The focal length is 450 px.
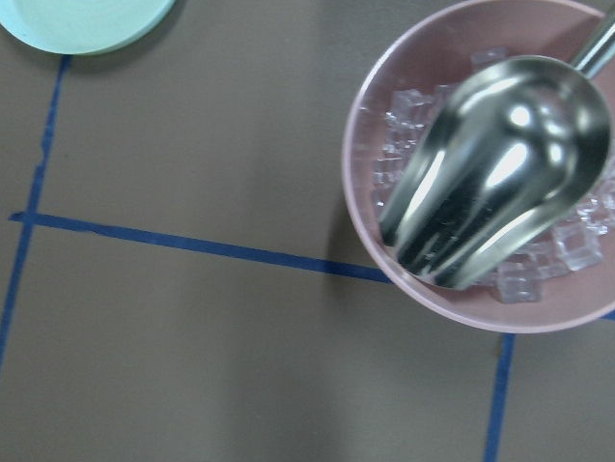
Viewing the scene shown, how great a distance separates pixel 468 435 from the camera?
0.336 meters

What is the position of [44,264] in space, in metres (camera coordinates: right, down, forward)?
(-0.218, 0.028, 0.372)

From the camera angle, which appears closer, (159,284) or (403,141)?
(403,141)

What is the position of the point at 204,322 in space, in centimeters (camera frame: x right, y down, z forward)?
(-8.3, 7.3, 35.8)

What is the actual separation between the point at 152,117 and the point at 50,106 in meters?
0.091

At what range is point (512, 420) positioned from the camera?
0.335 metres

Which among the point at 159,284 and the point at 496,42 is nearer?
the point at 496,42

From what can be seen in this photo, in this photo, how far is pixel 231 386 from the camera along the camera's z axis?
35.3 centimetres

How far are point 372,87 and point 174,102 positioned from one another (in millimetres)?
182

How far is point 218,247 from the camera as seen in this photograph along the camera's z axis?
36.2cm

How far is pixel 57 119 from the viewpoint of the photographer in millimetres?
381

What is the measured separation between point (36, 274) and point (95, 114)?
0.469 ft

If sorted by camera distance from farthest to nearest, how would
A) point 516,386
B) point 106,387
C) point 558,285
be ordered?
point 106,387 > point 516,386 > point 558,285

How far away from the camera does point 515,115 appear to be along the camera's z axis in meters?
0.264

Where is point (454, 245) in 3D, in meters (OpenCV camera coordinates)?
(0.093, 0.009, 0.283)

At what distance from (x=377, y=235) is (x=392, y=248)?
0.015 m

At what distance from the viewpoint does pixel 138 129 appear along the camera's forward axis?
1.228ft

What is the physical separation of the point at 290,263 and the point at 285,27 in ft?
0.642

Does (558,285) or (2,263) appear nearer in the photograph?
(558,285)

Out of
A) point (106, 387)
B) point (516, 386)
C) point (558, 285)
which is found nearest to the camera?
point (558, 285)

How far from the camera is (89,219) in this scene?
0.371 meters

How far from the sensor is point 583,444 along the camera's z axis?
0.330 m

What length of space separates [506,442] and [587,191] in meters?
0.197
